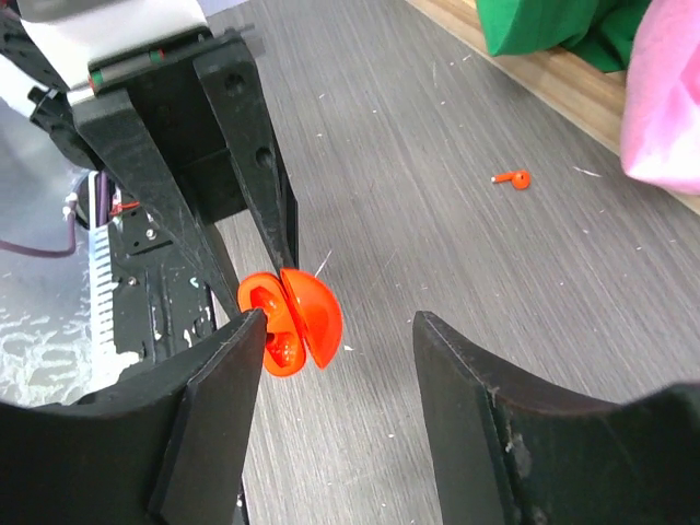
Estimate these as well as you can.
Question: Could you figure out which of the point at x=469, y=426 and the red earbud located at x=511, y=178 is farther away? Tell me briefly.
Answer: That would be the red earbud located at x=511, y=178.

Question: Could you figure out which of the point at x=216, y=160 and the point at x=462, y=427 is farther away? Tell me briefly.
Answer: That would be the point at x=216, y=160.

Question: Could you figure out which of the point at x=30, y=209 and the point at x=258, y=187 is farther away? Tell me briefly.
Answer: That would be the point at x=30, y=209.

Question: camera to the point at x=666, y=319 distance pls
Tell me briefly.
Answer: Close to 33.0 centimeters.

